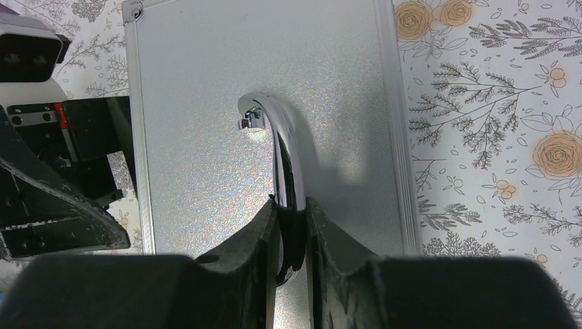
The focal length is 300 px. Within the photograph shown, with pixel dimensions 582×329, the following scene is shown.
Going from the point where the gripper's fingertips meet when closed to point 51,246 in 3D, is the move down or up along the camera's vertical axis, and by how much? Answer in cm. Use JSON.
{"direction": "down", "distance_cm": 3.5}

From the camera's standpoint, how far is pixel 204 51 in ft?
0.55

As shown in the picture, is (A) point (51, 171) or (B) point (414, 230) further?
(A) point (51, 171)

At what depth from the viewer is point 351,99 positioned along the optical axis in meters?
0.15

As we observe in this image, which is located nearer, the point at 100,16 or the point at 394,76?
the point at 394,76

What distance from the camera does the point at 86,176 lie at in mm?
254

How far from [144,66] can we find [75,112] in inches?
4.41

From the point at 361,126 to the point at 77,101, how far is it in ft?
0.78

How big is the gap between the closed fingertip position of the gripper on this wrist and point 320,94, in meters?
0.06

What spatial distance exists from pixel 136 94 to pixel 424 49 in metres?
0.26

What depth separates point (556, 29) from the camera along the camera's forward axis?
10.24 inches

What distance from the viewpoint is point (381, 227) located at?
0.14 meters

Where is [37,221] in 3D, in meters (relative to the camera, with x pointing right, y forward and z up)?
(-0.171, 0.195, -0.036)

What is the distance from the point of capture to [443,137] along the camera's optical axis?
28.3cm

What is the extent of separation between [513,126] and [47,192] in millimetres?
374

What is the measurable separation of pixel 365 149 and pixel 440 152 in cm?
17.6

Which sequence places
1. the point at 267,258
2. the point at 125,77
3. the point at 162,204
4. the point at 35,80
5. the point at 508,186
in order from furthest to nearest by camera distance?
the point at 125,77 → the point at 508,186 → the point at 35,80 → the point at 162,204 → the point at 267,258

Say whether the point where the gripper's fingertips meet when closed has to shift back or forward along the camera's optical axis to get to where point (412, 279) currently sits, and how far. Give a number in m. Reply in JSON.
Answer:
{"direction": "back", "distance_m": 0.117}

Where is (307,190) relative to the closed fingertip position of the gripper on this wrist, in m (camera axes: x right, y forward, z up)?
(0.008, 0.002, 0.007)

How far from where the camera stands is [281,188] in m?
0.14

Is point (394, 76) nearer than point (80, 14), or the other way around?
point (394, 76)

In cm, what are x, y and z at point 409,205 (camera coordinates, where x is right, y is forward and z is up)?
(5.5, 14.1, -1.8)

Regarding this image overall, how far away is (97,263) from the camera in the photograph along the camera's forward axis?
0.03m

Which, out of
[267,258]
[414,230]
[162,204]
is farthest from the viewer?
[162,204]

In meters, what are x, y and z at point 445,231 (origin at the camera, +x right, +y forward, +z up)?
(0.145, 0.283, -0.061)

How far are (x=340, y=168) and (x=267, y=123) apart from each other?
0.04 meters

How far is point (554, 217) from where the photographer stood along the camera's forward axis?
0.855 feet
